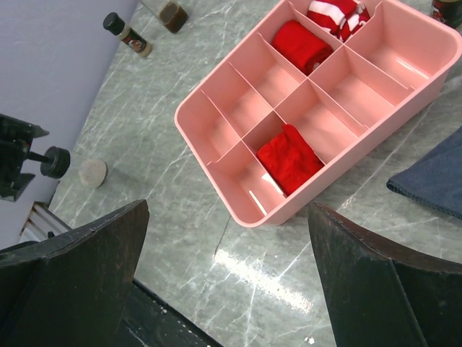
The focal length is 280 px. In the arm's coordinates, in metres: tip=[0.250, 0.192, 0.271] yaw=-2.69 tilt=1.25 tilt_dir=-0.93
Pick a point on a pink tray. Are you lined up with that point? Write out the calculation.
Pink tray: pixel (375, 90)
Where the gripper would land if lowered straight down: (335, 242)
Offset right in the picture ≈ 0.076 m
Offset up in the picture ≈ 0.196 m
Picture right, in the arm's axes = (cos(yaw), sin(yaw)) = (cos(-2.69), sin(-2.69)) = (-0.900, -0.436)
Picture up, in the arm's axes = (-sin(yaw), cos(yaw)) = (0.436, -0.900)
Move = offset right × picture right + offset up × picture up = 0.076 × (-0.900, -0.436) + 0.196 × (0.436, -0.900) = (0.017, -0.210) m
Target = tip + move = (0.250, 0.192) + (0.017, -0.210) = (0.267, -0.018) m
Length of the move = √(0.017² + (-0.210)²) = 0.211 m
Lined up (within 0.02 m)? 0.211 ≥ 0.02, so no
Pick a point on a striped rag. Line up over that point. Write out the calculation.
Striped rag: pixel (336, 13)
Where the gripper would land if lowered straight down: (335, 242)
Offset right in the picture ≈ 0.047 m
Offset up in the picture ≈ 0.298 m
Picture right, in the arm's axes = (cos(yaw), sin(yaw)) = (cos(-2.69), sin(-2.69)) = (-0.900, -0.436)
Picture up, in the arm's axes = (-sin(yaw), cos(yaw)) = (0.436, -0.900)
Move = offset right × picture right + offset up × picture up = 0.047 × (-0.900, -0.436) + 0.298 × (0.436, -0.900) = (0.088, -0.289) m
Target = tip + move = (0.250, 0.192) + (0.088, -0.289) = (0.338, -0.097) m
Length of the move = √(0.088² + (-0.289)²) = 0.302 m
Already lined up (within 0.02 m)? 0.302 ≥ 0.02, so no
